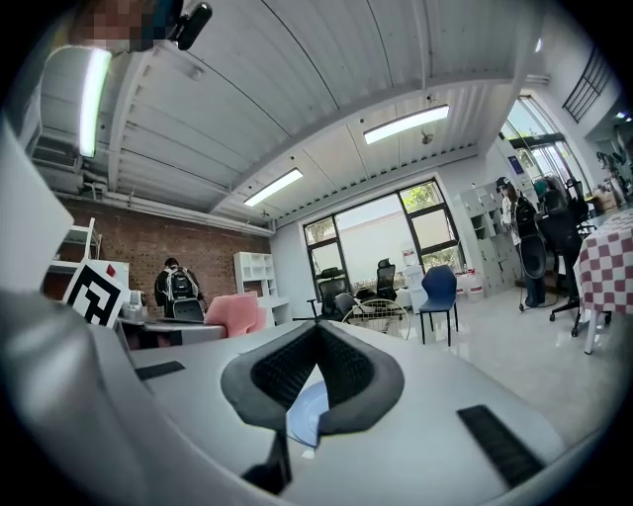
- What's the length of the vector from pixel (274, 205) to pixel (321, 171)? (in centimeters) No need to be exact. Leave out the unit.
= 143
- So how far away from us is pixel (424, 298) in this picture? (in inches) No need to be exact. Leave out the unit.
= 84
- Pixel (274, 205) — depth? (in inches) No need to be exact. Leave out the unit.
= 135
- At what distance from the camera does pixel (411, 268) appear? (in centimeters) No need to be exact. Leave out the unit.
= 230
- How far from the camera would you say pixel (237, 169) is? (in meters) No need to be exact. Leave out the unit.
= 2.09
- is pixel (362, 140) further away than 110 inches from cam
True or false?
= false
